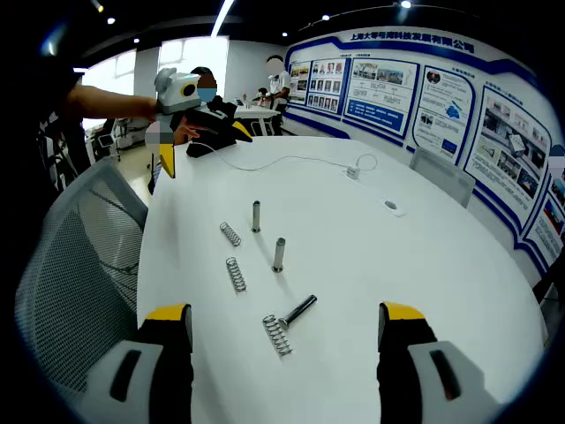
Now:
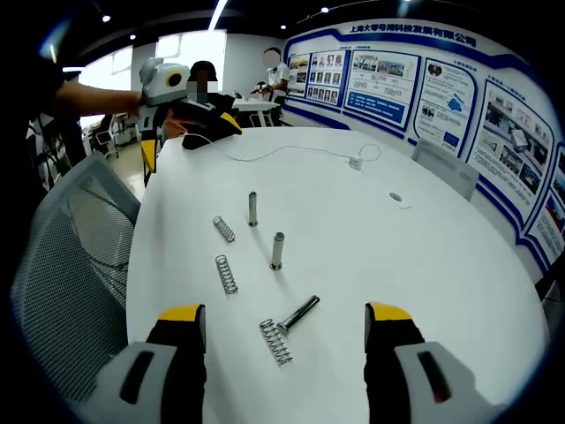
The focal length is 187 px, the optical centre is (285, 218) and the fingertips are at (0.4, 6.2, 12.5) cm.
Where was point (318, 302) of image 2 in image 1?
[315, 301]
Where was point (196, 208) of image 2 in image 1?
[203, 215]
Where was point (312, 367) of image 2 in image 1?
[311, 360]
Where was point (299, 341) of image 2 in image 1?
[298, 335]
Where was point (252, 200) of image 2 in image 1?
[256, 208]
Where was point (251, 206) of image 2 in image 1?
[254, 214]
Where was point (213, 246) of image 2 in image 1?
[219, 250]
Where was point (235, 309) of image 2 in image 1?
[243, 305]
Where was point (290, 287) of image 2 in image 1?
[290, 287]
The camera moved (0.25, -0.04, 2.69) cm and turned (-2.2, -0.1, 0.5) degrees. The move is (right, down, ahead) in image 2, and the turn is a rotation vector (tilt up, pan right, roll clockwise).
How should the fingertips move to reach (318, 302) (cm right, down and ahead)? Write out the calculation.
In image 1: (315, 301)
Lens distortion: small
Without the rotation = (315, 301) rotated by (2.2, 0.1, -0.5) degrees = (316, 292)
Shift in y = 292 - 302 = -10 px
Pixels from centre = 292 - 218 = 74 px
Depth = (focal length * move down - pixels from centre * move ahead) / shift = (187 * (-0.04) - 74 * 2.69) / (-10) = (-7.48 - 199.06) / (-10) = -206.54 / (-10) = 20.7 cm
Right of the camera ≈ 3.9 cm
Down from the camera ≈ 10.1 cm
Offset = (right, down, depth) - fingertips = (3.9, 10.1, 20.7) - (0.4, 6.2, 12.5) = (3.5, 3.9, 8.2) cm
If I closed now, would that point be between the fingertips? no
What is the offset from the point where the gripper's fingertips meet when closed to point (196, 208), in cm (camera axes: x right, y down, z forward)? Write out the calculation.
In image 1: (203, 215)
Lens distortion: small
Without the rotation = (203, 215) rotated by (2.2, 0.1, -0.5) degrees = (203, 209)
Shift in x = 203 - 196 = 7 px, too small to triangulate
Depth by eye ≈ 31.8 cm
Right of the camera ≈ -16.6 cm
Down from the camera ≈ -1.8 cm
Offset = (right, down, depth) - fingertips = (-16.6, -1.8, 31.8) - (0.4, 6.2, 12.5) = (-17.0, -8.0, 19.3) cm
If I closed now, would that point be between the fingertips? no
